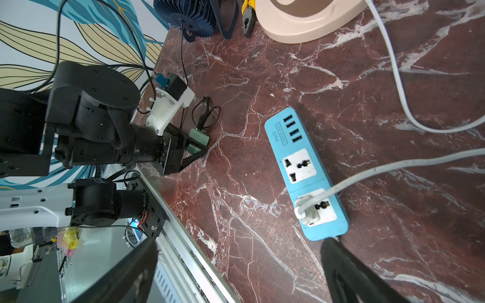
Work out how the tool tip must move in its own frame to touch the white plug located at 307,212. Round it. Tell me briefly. You'd move 8 centimeters right, 6 centimeters down and 9 centimeters forward.
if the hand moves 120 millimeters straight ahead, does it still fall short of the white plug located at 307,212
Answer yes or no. No.
